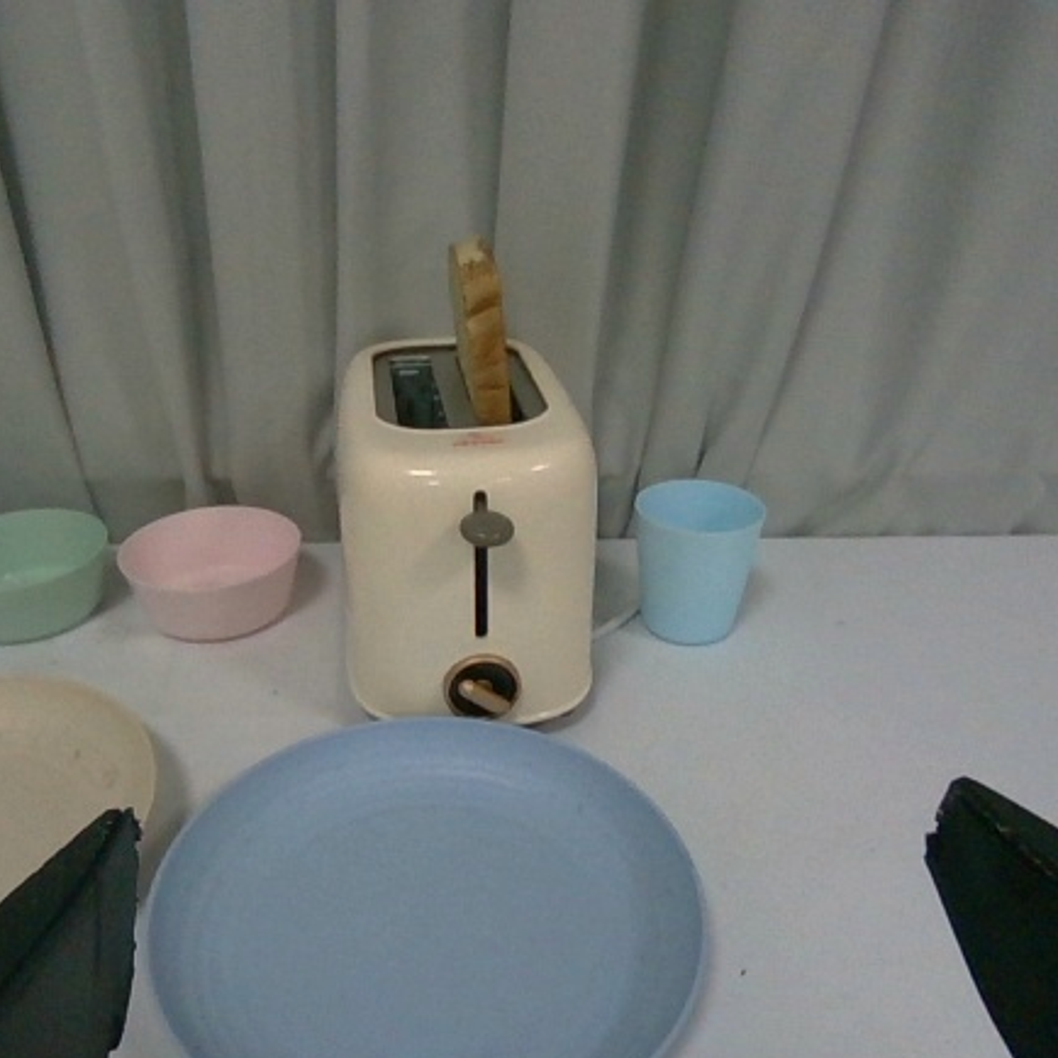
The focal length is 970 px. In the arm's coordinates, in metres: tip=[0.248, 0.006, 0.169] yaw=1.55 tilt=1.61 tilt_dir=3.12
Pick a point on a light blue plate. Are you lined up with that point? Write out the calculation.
Light blue plate: pixel (427, 927)
Where the gripper would land, going straight down: below the picture
Offset right in the picture ≈ -0.011 m
Offset up in the picture ≈ 0.219 m
Picture right, in the arm's axes = (cos(yaw), sin(yaw)) = (cos(1.55), sin(1.55)) = (0.021, 1.000)
Picture up, in the arm's axes = (-sin(yaw), cos(yaw)) = (-1.000, 0.021)
Move = offset right · picture right + offset up · picture up = -0.011 · (0.021, 1.000) + 0.219 · (-1.000, 0.021) = (-0.219, -0.006) m
Goal = tip + move = (0.248, 0.006) + (-0.219, -0.006) = (0.029, 0.000) m
Distance to move = √((-0.219)² + (-0.006)²) = 0.219 m
Lined up (within 0.02 m)? 0.219 ≥ 0.02, so no
